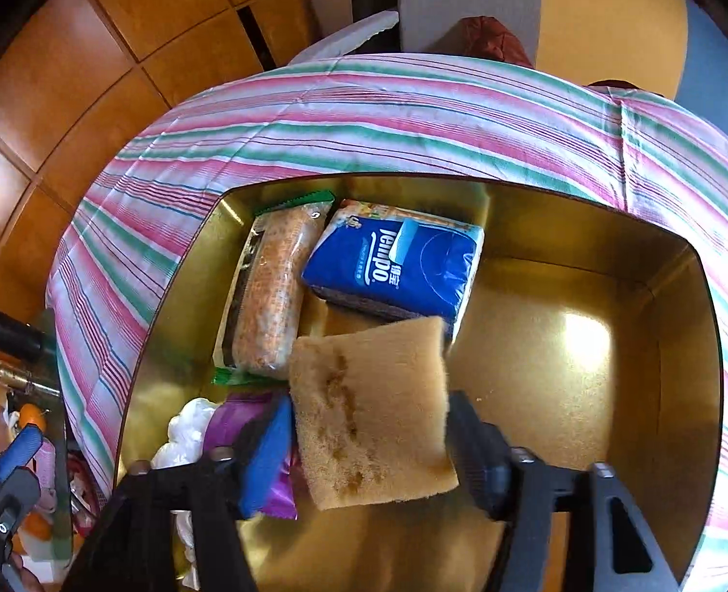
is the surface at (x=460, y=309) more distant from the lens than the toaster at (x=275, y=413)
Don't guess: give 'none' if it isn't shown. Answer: none
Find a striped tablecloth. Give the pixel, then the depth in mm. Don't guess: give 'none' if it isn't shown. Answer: (x=372, y=117), 240mm
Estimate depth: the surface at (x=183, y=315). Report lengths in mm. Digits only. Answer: 146
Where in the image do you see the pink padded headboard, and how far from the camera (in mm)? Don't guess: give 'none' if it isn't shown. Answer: none
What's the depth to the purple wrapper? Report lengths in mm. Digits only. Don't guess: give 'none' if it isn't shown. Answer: 115
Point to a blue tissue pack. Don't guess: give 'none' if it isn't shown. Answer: (x=400, y=262)
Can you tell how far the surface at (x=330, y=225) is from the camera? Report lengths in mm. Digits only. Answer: 143
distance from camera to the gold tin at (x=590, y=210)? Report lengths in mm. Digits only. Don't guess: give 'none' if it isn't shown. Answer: 103
